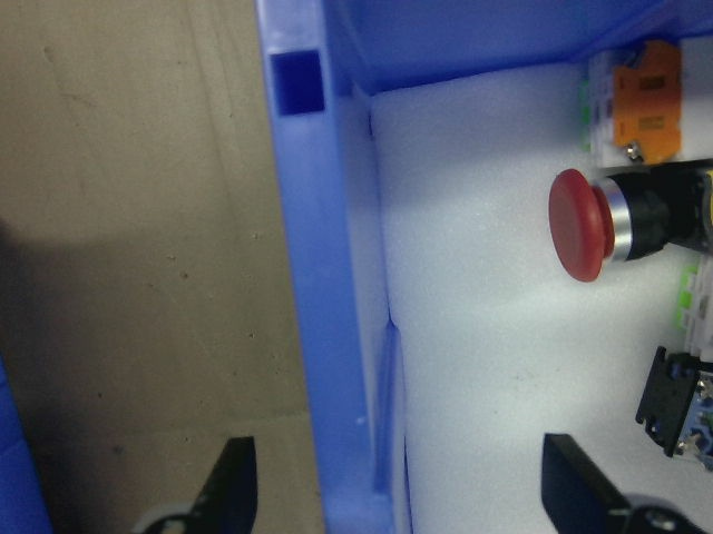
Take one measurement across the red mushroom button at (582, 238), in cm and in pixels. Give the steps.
True size ≈ 3.7 cm
Edges: (567, 169), (592, 281)
Size in the image = √((592 - 567)² + (281 - 169)²) = 115 px
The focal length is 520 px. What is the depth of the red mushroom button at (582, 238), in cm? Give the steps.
Depth = focal length · true size / size in the image = 520 · 3.7 / 115 = 16.7 cm
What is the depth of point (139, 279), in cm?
24.3
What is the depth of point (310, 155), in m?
0.09
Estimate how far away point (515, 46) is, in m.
0.16
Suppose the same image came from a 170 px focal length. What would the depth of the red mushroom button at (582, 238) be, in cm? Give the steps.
Depth = focal length · true size / size in the image = 170 · 3.7 / 115 = 5.5 cm
